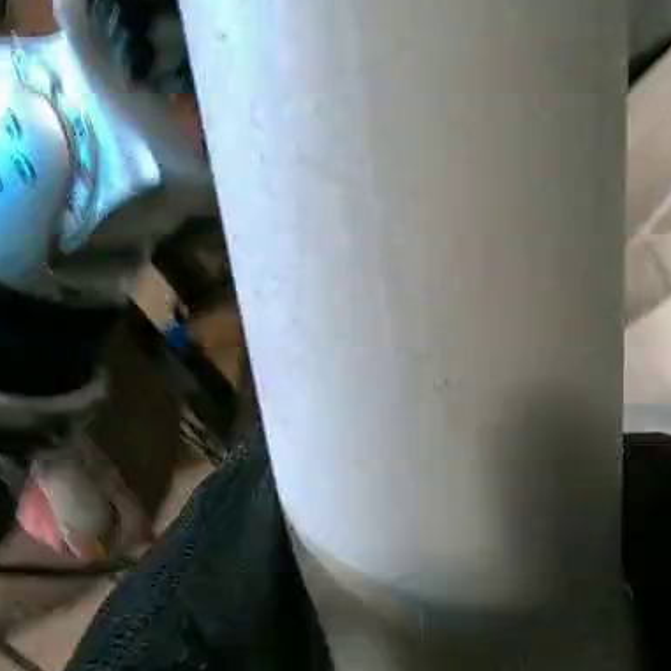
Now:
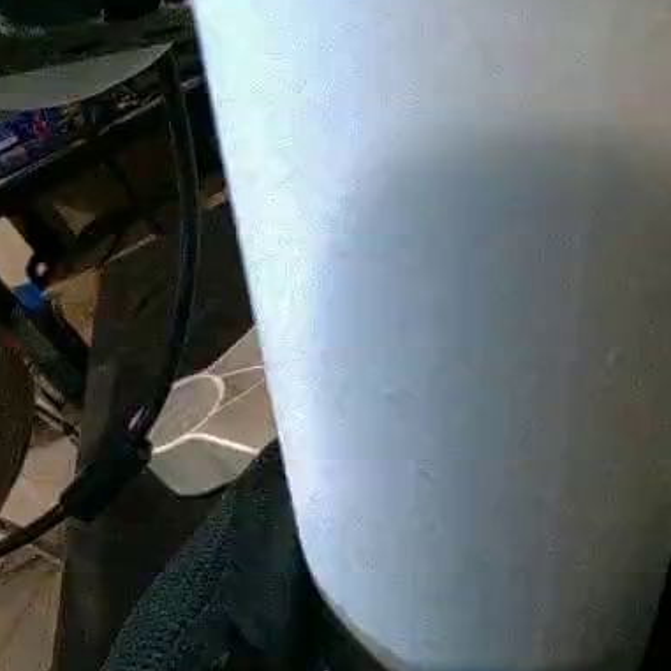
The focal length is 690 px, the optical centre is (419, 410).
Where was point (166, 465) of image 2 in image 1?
hidden
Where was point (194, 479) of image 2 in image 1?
hidden
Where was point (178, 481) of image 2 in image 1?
hidden
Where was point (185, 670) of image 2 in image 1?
on the gripper
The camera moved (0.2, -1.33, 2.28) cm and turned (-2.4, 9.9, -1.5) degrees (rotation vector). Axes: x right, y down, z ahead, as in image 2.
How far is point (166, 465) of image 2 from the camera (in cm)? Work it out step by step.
In image 1: hidden, so can't triangulate
Estimated depth ≈ 32.3 cm
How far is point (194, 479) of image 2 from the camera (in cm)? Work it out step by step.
In image 1: hidden, so can't triangulate
Estimated depth ≈ 32.3 cm
